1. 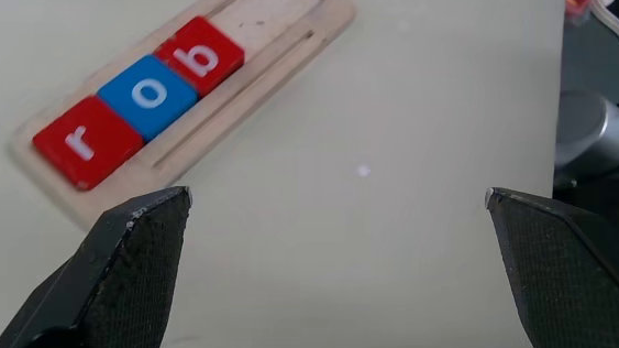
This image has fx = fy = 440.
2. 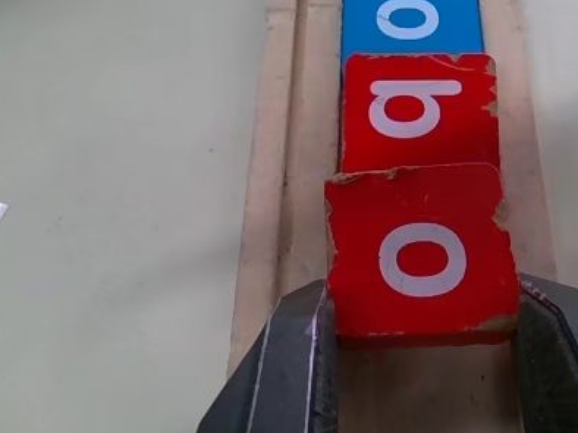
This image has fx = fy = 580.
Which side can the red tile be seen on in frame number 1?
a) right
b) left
b
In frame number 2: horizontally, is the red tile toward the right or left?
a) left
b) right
b
